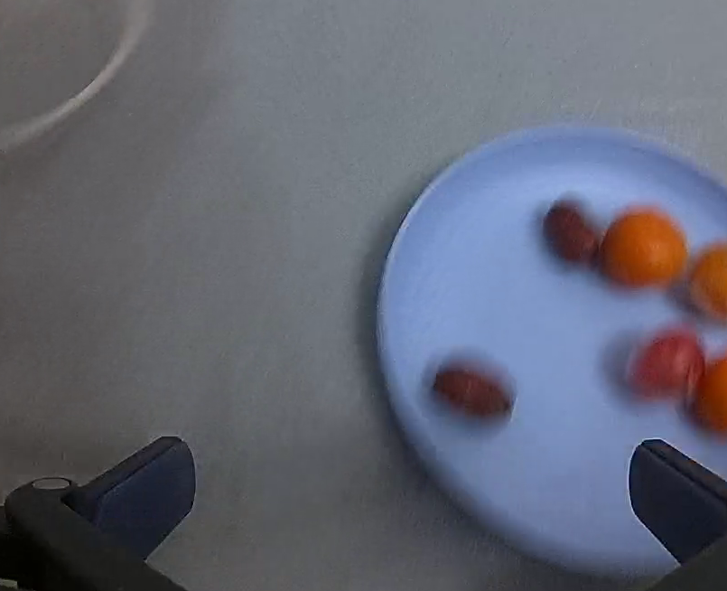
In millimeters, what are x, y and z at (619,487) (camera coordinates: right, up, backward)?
(98, -75, -238)

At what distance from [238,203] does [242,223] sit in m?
0.011

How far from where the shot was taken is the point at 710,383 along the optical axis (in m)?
0.241

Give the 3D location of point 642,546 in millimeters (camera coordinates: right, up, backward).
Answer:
(103, -95, -224)

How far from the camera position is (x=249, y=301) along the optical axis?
254 mm

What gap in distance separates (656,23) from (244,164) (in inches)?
10.71

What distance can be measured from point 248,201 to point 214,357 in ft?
0.258

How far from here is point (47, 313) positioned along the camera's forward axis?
18.3cm

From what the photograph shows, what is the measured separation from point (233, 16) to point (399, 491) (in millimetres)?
250

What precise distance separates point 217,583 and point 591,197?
22.7 centimetres

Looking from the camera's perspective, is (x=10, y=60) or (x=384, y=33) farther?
(x=384, y=33)

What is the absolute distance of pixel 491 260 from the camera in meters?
0.281

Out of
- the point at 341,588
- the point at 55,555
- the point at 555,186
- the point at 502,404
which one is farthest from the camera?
the point at 555,186

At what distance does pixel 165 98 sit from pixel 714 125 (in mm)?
287

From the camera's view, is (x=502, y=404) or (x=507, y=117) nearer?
(x=502, y=404)

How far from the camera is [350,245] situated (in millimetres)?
281

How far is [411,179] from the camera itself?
0.305 meters

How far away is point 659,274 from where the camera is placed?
26.5 centimetres

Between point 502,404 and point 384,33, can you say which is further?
point 384,33

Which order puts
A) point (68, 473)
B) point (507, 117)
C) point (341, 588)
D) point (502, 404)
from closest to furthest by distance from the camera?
point (68, 473) < point (341, 588) < point (502, 404) < point (507, 117)

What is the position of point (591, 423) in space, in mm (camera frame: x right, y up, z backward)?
(89, -51, -251)

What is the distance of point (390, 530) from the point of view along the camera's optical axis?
0.228m

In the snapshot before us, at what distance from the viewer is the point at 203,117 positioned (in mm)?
286
